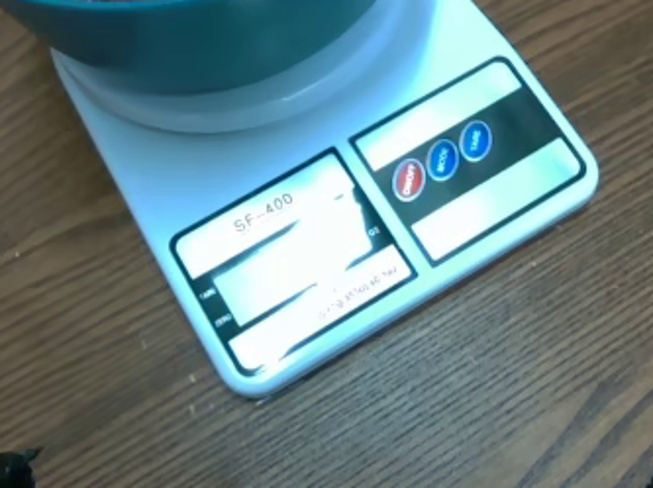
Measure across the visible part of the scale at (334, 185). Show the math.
Physical size ≈ 15.2 cm
Edge pixels: (143, 234), (500, 33)
Size in pixels = √((500 − 143)² + (234 − 33)²) = 410 px
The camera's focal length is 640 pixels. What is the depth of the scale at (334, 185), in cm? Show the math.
Depth = focal length × physical size / size in pixels = 640 × 15.2 / 410 = 23.7 cm
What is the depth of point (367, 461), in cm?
21.1
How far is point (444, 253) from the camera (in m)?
0.220
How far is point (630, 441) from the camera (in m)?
0.208
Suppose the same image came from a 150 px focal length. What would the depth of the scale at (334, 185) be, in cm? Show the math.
Depth = focal length × physical size / size in pixels = 150 × 15.2 / 410 = 5.6 cm
